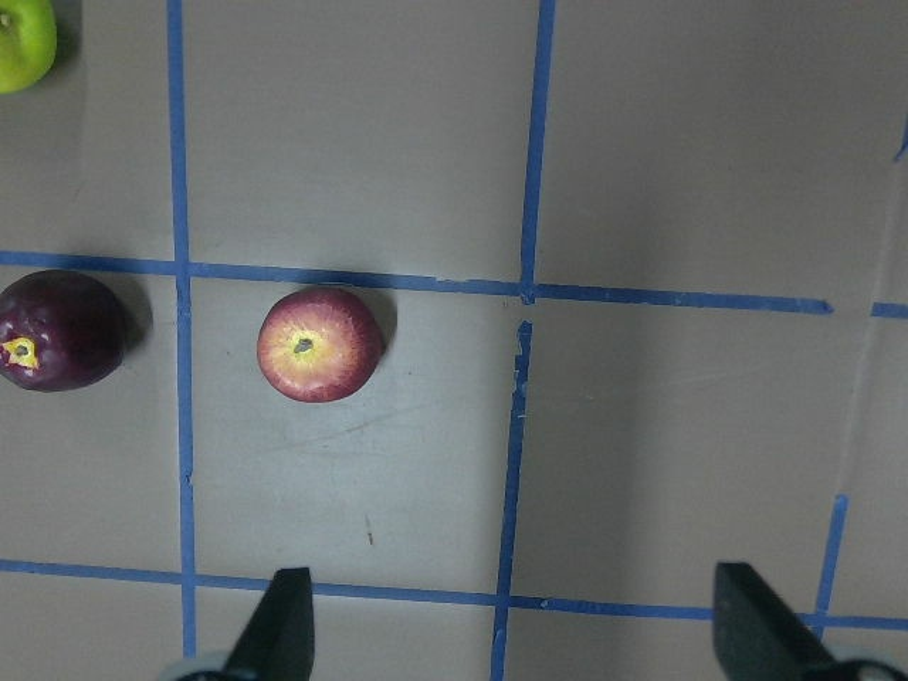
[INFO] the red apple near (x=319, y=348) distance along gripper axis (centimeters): 24.6
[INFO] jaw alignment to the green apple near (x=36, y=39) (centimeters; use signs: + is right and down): -26.9, -21.3
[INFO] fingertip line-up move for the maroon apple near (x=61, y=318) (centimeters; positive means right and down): -25.5, -4.5
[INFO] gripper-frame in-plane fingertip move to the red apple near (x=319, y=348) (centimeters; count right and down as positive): -9.9, -2.7
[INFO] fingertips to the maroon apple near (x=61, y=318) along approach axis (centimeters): 24.4
